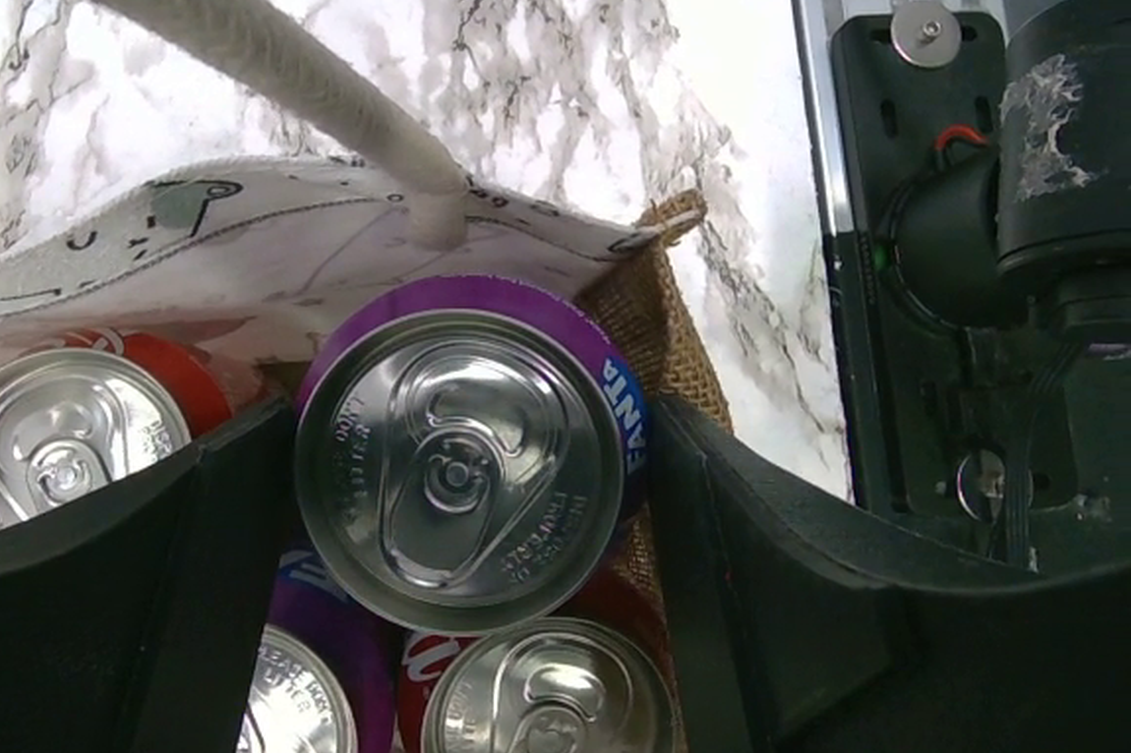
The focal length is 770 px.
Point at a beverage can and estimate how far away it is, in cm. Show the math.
Pixel: (473, 437)
Edges: (471, 278), (471, 632)
Size in the image = 632 - 278 = 354 px
Physical size ~ 5.9 cm
Distance = focal length * physical size / size in the image = 770 * 5.9 / 354 = 12.8 cm
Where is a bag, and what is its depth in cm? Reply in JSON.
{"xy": [233, 258], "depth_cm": 16.3}
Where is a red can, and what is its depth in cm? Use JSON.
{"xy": [211, 386], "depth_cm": 17.9}
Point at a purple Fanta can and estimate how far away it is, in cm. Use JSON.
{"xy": [311, 608], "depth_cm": 16.8}
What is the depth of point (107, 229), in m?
0.142
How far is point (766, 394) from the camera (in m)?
0.294
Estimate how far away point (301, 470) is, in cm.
13.0
